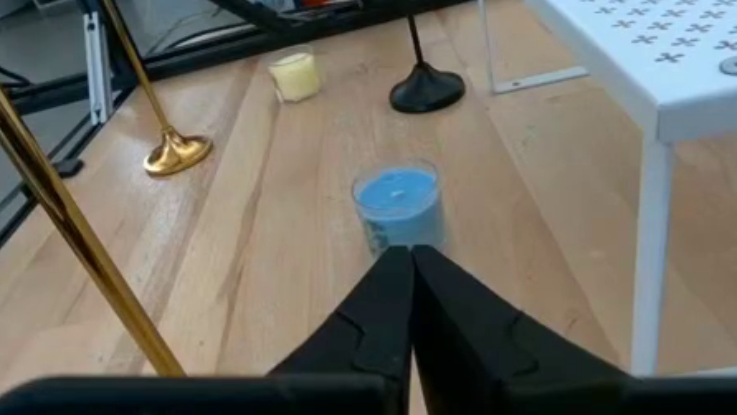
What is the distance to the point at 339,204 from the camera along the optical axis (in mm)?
381

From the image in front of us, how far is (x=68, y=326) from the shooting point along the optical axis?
34.0cm

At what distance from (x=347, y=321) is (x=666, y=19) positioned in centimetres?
16.2

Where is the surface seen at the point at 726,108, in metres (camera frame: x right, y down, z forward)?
(0.090, -0.025, 0.135)

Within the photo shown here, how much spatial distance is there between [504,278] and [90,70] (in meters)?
0.616

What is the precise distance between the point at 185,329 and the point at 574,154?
271 millimetres

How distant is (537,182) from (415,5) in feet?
1.388

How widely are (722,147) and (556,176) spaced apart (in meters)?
0.100

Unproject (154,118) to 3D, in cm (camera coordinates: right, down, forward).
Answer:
(-25.1, -10.5, 61.6)

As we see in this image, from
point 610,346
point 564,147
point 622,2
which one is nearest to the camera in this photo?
point 622,2

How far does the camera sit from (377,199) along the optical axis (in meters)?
0.308

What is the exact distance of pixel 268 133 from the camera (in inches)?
19.89

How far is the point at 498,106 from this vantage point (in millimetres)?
441

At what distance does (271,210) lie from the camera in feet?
1.290

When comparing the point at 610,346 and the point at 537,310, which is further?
the point at 537,310

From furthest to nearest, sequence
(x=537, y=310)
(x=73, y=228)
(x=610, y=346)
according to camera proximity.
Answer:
(x=537, y=310) > (x=610, y=346) > (x=73, y=228)

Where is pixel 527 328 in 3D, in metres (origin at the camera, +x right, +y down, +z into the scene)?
(0.021, 0.016, 0.071)

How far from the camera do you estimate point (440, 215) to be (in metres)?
0.307

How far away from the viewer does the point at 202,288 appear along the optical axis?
1.114ft

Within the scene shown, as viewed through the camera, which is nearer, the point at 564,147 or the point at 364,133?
the point at 564,147

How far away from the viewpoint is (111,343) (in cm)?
31.8

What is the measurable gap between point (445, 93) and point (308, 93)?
15.5 centimetres

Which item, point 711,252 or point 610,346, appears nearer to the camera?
point 610,346
